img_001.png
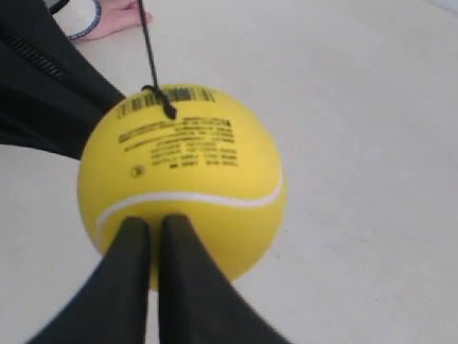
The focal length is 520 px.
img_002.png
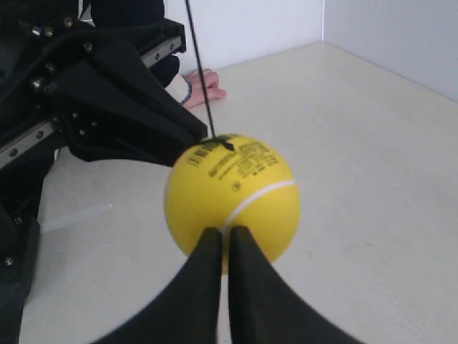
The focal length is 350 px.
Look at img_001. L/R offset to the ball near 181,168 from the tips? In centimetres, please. right by 0.6 centimetres
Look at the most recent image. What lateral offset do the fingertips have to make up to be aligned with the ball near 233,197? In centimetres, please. right by 0.2 centimetres
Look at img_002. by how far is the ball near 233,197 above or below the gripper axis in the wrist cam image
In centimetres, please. up by 1.8 centimetres
